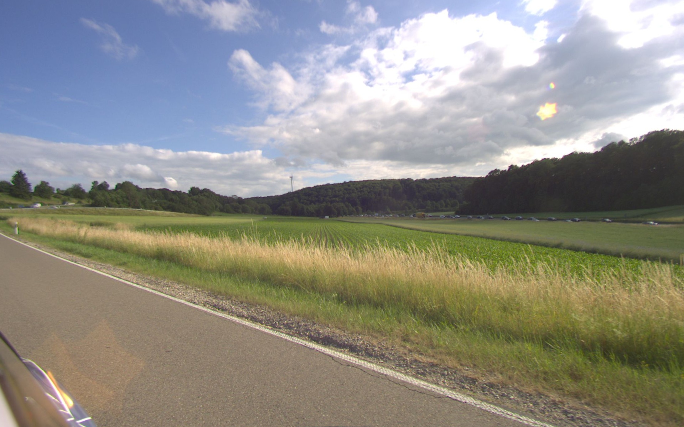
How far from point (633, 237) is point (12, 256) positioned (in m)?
98.0

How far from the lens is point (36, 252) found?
16493 millimetres

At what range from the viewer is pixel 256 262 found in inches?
361

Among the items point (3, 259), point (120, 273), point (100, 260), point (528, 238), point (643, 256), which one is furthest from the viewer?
point (528, 238)

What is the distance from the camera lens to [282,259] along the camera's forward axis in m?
9.10

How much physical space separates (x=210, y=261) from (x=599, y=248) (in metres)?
37.7

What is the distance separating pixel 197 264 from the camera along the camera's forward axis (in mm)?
10921

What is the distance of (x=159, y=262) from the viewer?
1164 centimetres

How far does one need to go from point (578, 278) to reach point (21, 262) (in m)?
23.8

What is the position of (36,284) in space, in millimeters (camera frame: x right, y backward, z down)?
(-6994, -8266, 1639)

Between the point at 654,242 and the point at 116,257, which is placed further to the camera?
the point at 654,242

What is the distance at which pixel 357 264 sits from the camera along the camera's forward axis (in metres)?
8.94

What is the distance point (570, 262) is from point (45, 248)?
34.0 m

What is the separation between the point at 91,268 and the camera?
36.0 ft

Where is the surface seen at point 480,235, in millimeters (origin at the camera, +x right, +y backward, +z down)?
(24713, -61008, 3796)

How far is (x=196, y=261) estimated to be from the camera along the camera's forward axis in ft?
36.0

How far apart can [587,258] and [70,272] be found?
111 feet

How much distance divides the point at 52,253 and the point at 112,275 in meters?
9.71

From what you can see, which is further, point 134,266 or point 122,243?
point 122,243

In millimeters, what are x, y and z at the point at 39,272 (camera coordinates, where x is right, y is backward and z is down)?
(-8632, -10302, 1684)

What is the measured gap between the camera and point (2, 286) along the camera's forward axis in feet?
26.2

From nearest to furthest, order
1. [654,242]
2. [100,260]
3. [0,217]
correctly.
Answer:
1. [100,260]
2. [0,217]
3. [654,242]
